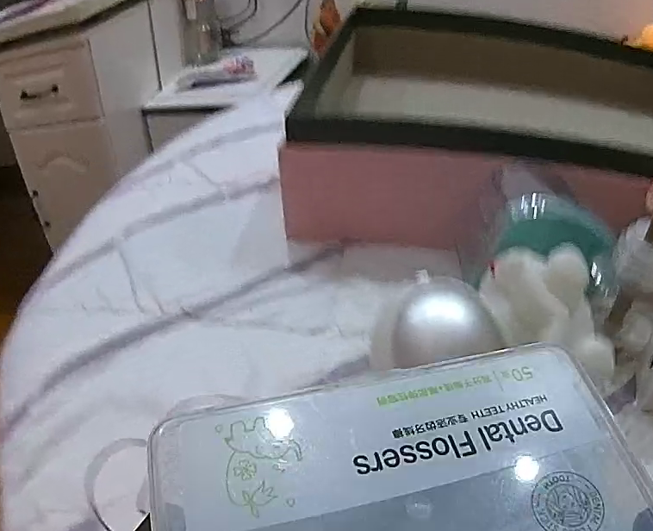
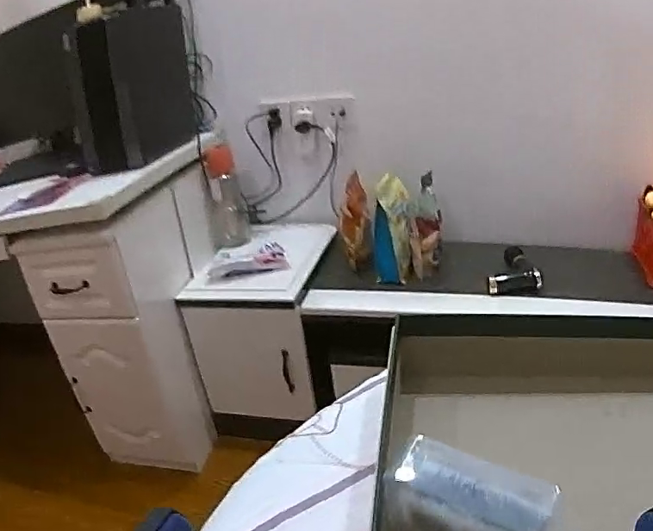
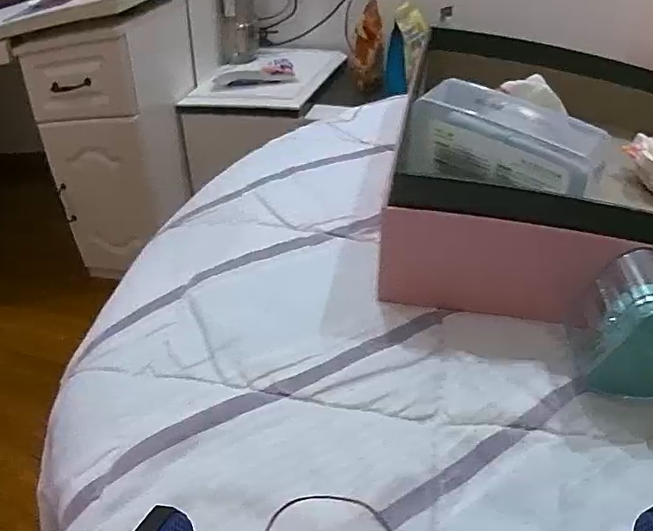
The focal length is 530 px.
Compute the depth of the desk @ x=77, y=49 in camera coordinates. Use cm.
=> 93.9 cm
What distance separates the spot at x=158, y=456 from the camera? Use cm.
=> 16.2 cm
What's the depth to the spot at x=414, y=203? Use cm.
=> 19.2 cm
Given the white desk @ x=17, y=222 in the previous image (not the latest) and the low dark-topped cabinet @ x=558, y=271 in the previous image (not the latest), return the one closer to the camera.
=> the white desk
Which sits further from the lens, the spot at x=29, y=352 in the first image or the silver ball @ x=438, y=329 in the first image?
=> the spot at x=29, y=352 in the first image
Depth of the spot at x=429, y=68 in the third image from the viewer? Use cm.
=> 37.3 cm
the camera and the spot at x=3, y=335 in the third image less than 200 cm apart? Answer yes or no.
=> yes
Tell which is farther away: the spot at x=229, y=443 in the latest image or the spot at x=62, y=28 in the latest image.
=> the spot at x=62, y=28 in the latest image
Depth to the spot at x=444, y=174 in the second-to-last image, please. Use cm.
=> 132.7 cm
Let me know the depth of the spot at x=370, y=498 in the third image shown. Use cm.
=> 14.9 cm
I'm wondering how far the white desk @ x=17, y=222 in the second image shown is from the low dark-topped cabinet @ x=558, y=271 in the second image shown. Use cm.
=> 124.5 cm
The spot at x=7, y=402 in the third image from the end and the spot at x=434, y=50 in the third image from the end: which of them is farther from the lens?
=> the spot at x=434, y=50 in the third image from the end
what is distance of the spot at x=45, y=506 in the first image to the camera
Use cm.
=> 14.2 cm
